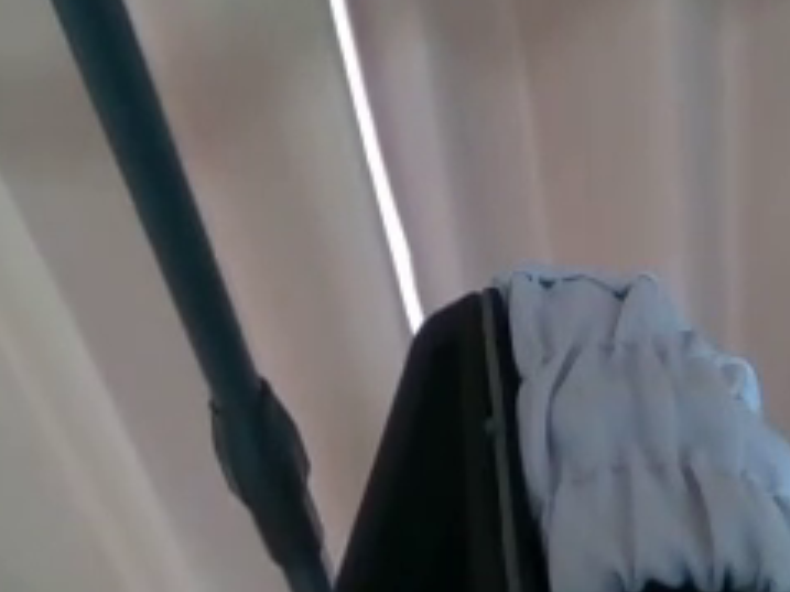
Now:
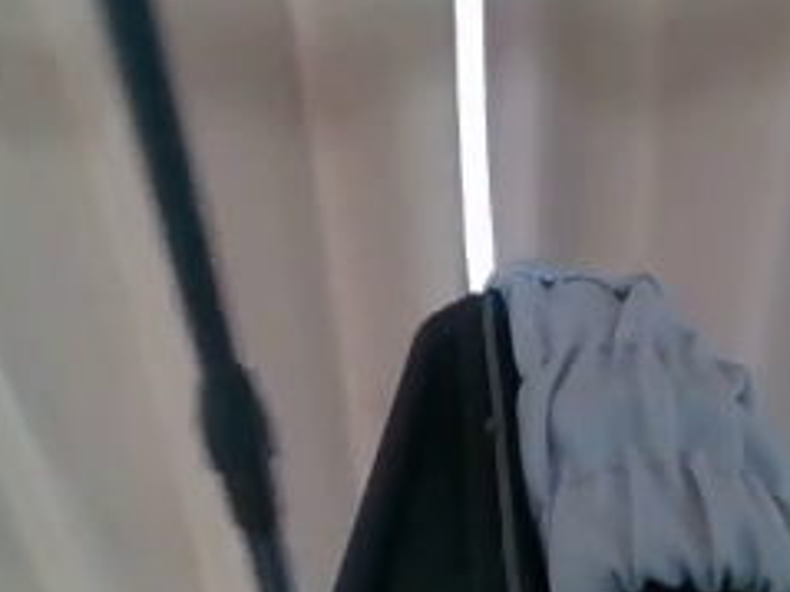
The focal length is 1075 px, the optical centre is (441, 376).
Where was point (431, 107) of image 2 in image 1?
[314, 102]
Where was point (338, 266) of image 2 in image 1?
[252, 298]
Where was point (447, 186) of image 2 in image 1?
[347, 182]
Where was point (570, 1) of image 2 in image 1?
out of view
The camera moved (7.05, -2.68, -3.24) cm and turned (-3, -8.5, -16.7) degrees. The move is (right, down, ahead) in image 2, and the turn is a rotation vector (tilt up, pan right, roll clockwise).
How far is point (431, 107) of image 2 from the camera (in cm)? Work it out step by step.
Match in image 1: (314, 102)
Lens distortion: small
With the camera's turn undone = (314, 102) rotated by (3, 8.5, 16.7) degrees = (565, 40)
Parallax in x = 565 - 431 = 134 px
Pixels from centre = 565 - 441 = 124 px
Depth = (focal length * move right - pixels from centre * move ahead) / parallax = (1075 * 7.05 - 124 * (-3.24)) / 134 = (7578.75 - (-401.76)) / 134 = 7980.51 / 134 = 59.6 cm
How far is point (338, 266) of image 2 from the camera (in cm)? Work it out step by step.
Match in image 1: (252, 298)
Lens distortion: small
With the camera's turn undone = (252, 298) rotated by (3, 8.5, 16.7) degrees = (449, 215)
Parallax in x = 449 - 338 = 111 px
Pixels from centre = 449 - 441 = 8 px
Depth = (focal length * move right - pixels from centre * move ahead) / parallax = (1075 * 7.05 - 8 * (-3.24)) / 111 = (7578.75 - (-25.92)) / 111 = 7604.67 / 111 = 68.5 cm
